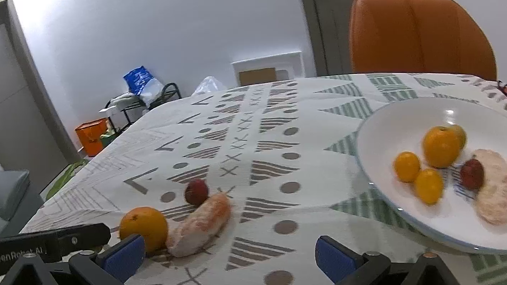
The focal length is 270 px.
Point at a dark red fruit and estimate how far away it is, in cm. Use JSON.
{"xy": [196, 190], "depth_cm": 24.5}
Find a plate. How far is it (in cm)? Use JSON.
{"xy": [398, 126], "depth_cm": 22.1}
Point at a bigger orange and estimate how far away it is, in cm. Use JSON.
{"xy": [442, 145], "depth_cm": 17.3}
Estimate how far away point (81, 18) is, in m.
1.700
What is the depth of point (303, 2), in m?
1.300
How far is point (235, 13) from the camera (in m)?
1.461
